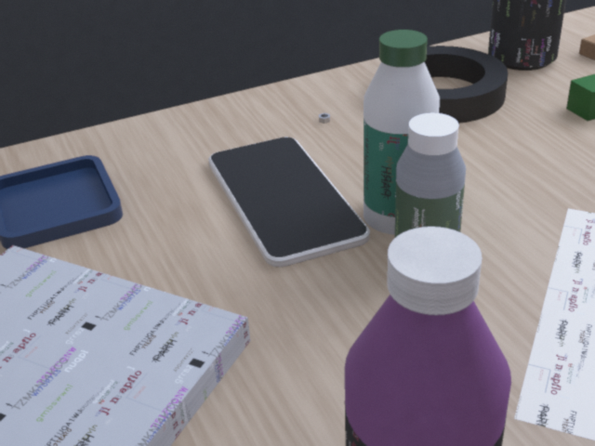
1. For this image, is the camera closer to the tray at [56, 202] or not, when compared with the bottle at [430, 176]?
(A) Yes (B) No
(B)
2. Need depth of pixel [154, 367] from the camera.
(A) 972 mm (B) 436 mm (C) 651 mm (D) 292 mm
(B)
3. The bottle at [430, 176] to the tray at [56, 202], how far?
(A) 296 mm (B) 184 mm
(A)
